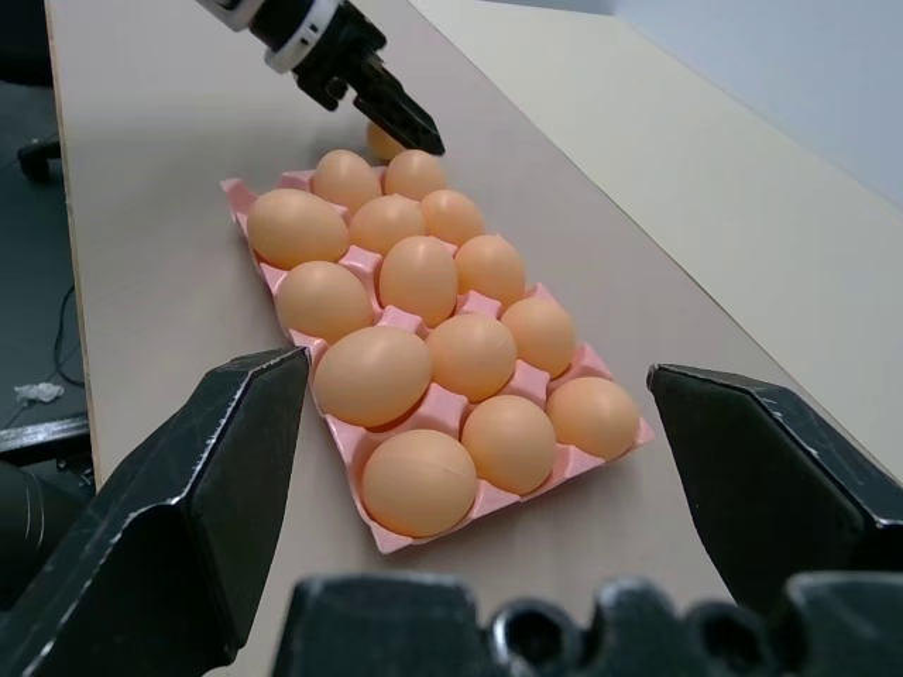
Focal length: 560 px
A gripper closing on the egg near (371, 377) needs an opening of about 4 cm.
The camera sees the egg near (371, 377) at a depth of 22 cm.
